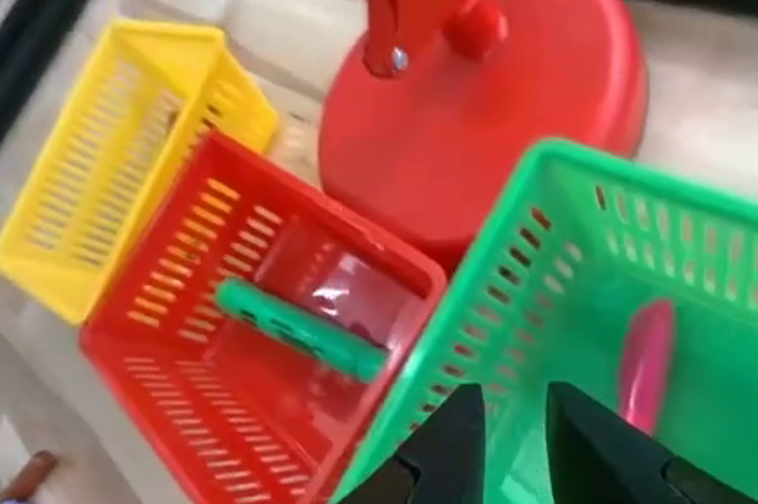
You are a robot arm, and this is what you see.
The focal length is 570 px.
With the photo rotated by two full turns, is the pink marker near (x=646, y=386) to the left or right of the green marker near (x=300, y=328)?
=> Right.
Would moving the pink marker near (x=646, y=386) leftward in the camera view bring it horizontally closer to the green marker near (x=300, y=328)?
=> Yes.
